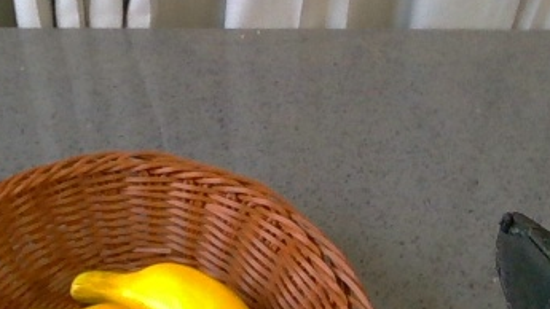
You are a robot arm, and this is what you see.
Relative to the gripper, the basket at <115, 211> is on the left.
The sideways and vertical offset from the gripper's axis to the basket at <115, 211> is 4.8 cm left and 18.2 cm down.
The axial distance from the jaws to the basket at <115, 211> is 21.3 cm.
